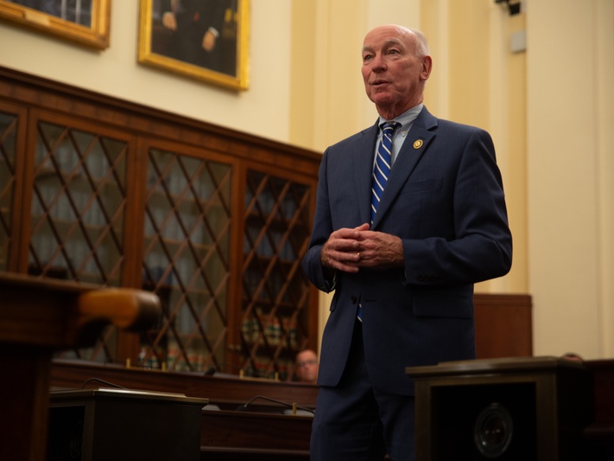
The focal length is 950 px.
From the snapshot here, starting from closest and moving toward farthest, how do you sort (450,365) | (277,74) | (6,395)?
(6,395) → (450,365) → (277,74)

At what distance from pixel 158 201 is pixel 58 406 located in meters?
3.94

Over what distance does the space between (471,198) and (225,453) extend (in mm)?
2064

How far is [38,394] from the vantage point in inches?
55.1

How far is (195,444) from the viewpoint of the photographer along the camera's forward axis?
3.02m

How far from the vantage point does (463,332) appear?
85.8 inches

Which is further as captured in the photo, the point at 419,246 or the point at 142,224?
the point at 142,224

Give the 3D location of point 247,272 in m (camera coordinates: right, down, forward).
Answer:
(-0.46, 0.32, 7.33)

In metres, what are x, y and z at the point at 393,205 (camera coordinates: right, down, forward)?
(0.21, -0.06, 2.28)

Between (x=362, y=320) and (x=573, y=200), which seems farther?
(x=573, y=200)

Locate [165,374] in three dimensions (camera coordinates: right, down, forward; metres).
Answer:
(-0.75, 0.76, 5.04)

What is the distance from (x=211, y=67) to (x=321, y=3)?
59.6 inches

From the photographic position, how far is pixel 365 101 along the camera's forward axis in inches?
329

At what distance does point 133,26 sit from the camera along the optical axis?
7.29m

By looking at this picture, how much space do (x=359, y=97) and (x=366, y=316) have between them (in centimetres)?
638

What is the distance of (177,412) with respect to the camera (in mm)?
2975

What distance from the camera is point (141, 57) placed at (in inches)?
284

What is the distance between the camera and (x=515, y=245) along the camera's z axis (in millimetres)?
7930

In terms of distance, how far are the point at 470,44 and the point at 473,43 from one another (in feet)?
0.10

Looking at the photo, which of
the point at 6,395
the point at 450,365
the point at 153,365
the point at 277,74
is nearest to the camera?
the point at 6,395

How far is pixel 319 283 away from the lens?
7.68ft

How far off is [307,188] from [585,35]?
255 cm
